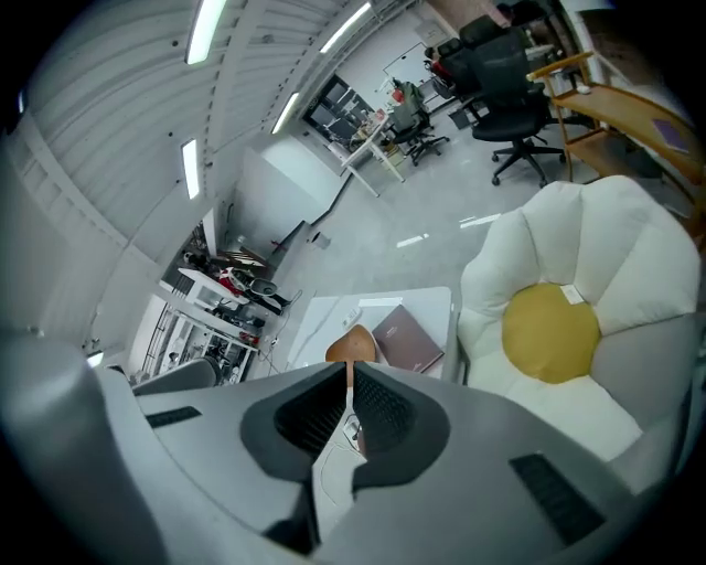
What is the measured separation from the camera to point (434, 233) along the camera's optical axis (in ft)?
4.238

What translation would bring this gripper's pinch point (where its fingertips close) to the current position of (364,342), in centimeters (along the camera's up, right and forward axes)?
(-16.4, 5.4, 49.6)

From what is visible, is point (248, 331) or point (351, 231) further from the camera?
point (248, 331)

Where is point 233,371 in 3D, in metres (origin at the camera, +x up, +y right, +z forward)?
(-1.877, -2.555, 2.936)

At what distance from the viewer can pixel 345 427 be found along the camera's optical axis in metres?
0.941

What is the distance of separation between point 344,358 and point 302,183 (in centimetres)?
442.6

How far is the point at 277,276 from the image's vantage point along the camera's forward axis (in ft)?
13.665

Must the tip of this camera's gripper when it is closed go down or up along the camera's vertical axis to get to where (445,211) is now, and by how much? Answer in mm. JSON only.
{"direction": "up", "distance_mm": 698}

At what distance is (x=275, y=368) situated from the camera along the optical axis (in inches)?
88.13

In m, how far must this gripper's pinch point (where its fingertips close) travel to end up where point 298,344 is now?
1.049

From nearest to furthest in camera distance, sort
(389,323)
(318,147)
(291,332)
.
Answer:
(389,323) < (291,332) < (318,147)

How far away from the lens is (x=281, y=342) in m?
2.462

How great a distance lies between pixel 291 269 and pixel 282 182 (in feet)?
7.445

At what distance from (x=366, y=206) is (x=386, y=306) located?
7.739ft

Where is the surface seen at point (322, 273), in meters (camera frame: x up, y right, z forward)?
(0.175, -0.457, 2.583)

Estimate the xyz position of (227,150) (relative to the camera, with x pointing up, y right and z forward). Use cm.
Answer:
(269.1, -249.4, 237.0)

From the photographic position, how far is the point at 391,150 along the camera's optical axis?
2455 mm

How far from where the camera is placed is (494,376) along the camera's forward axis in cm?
39.1

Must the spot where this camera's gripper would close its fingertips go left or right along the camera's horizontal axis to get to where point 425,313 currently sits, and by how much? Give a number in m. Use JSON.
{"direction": "right", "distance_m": 0.258}

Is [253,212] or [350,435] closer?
[350,435]

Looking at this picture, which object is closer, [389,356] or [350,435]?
[389,356]

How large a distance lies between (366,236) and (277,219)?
391.6 cm

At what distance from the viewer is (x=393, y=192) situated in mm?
2189

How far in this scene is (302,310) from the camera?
2446 mm

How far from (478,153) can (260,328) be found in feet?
15.815

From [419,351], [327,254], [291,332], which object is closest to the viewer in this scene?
[419,351]

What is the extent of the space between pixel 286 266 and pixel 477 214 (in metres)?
4.211
